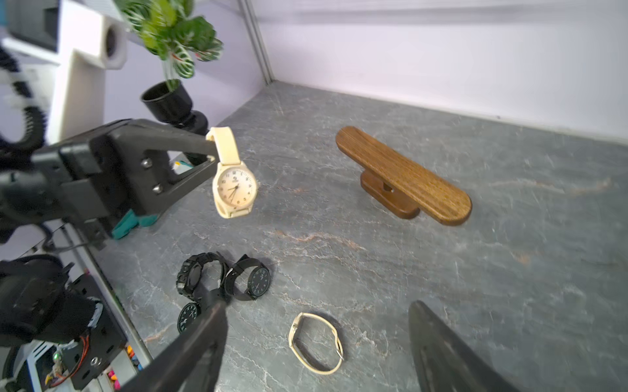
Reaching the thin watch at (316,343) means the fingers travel 0.1 cm left, 21.7 cm down and 11.8 cm forward.
